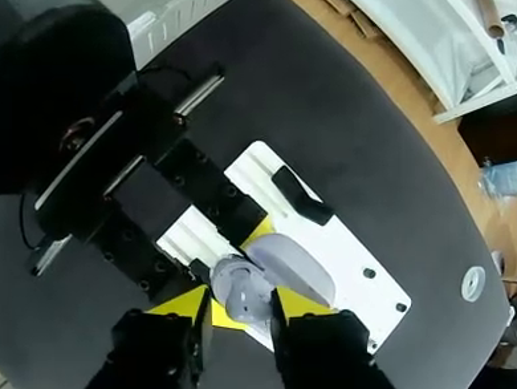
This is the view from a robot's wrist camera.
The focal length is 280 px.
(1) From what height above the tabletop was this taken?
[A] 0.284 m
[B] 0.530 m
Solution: [A] 0.284 m
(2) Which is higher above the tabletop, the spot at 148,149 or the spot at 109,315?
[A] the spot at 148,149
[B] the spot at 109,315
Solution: [A] the spot at 148,149
